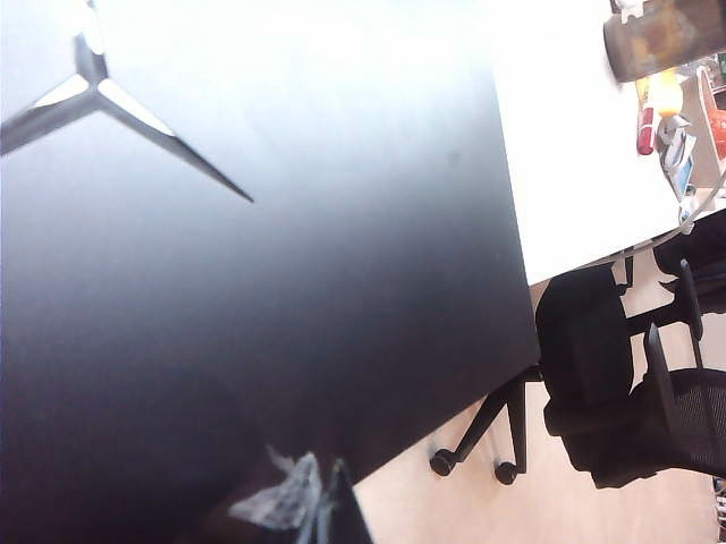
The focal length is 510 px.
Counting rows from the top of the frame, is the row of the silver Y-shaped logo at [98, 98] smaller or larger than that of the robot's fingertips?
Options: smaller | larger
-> smaller
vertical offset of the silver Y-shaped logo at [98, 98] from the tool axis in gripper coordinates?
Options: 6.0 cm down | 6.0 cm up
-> 6.0 cm up
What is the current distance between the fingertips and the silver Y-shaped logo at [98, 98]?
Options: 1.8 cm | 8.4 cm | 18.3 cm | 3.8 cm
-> 8.4 cm
